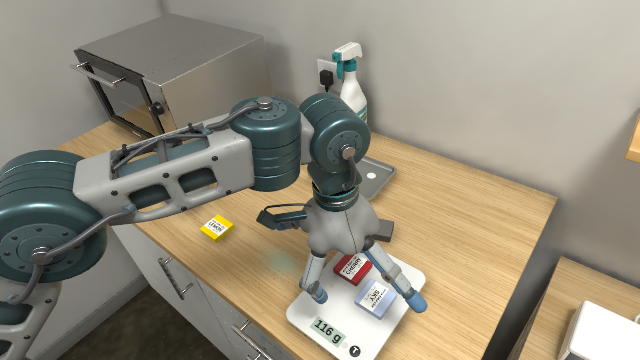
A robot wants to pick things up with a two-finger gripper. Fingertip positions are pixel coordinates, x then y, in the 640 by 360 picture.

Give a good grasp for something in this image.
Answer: [[203, 240], [233, 221]]

